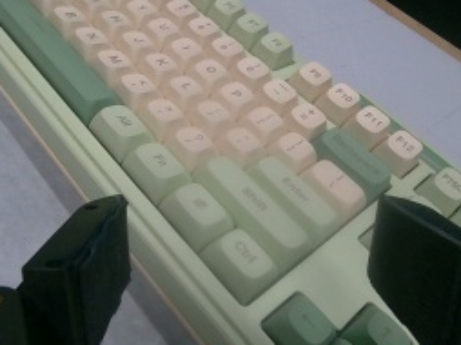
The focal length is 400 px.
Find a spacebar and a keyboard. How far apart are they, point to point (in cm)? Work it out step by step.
Spacebar: at (84, 91), depth ≈ 15.9 cm
Keyboard: at (173, 100), depth ≈ 17.4 cm
Difference in the image plane ≈ 3.4 cm
Depth difference = 17.4 − 15.9 = 1.5 cm
Distance = √(difference in the image plane² + depth difference²) = √(3.4² + 1.5²) = 3.7 cm
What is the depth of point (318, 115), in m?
0.182
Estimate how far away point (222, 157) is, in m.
0.154
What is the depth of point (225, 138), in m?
0.162
